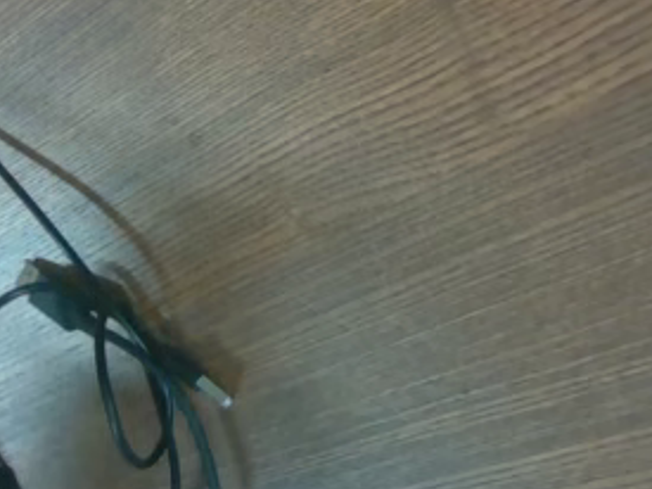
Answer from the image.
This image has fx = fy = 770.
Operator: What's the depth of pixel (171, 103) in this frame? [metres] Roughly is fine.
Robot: 0.27 m
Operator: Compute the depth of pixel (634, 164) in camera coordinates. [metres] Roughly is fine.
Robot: 0.23 m
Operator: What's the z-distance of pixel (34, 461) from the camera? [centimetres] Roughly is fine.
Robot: 31 cm
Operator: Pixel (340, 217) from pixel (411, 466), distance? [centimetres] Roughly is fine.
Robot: 9 cm
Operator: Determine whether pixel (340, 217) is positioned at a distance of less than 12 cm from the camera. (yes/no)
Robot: no
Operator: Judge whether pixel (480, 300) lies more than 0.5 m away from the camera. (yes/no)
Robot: no
